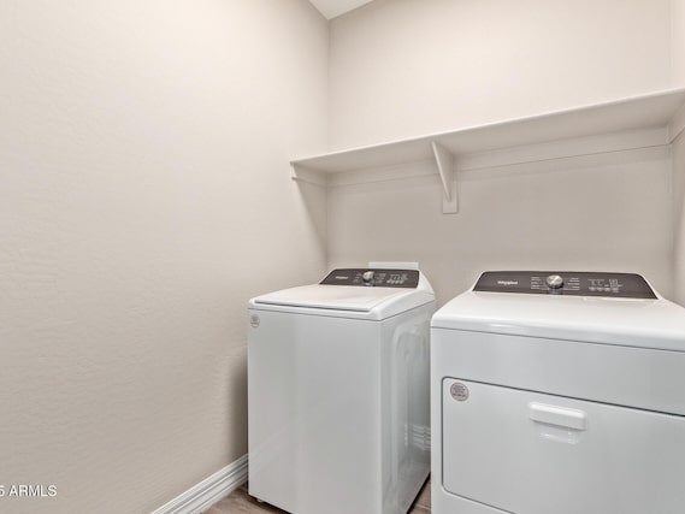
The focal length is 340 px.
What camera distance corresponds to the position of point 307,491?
1270mm

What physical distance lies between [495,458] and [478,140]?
4.12 ft

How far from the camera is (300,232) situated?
6.37 ft

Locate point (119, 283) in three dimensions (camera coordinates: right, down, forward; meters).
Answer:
(-0.73, 0.09, 1.15)

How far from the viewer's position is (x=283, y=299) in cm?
137

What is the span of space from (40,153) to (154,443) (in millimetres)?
1000

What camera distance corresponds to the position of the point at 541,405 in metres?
0.84

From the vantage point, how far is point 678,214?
4.12 feet

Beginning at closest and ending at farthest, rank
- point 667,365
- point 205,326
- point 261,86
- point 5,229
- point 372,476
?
point 667,365, point 5,229, point 372,476, point 205,326, point 261,86

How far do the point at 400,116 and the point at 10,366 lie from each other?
1.89 meters

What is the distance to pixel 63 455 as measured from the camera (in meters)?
1.02

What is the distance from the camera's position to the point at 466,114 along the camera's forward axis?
5.62 feet

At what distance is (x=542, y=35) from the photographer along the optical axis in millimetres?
1530

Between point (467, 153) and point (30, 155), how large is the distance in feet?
5.49

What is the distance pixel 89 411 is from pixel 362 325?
88 centimetres

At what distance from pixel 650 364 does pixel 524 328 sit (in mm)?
259

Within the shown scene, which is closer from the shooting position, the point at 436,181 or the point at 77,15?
the point at 77,15

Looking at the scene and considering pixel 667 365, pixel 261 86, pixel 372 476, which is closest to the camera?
pixel 667 365

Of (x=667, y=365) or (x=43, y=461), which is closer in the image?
(x=667, y=365)

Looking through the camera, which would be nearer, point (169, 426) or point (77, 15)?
point (77, 15)

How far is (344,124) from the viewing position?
2.12m

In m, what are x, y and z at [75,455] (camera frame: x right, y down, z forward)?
(-0.79, 0.59, 1.05)

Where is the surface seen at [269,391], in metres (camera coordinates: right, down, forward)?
(-0.28, 0.53, 1.35)
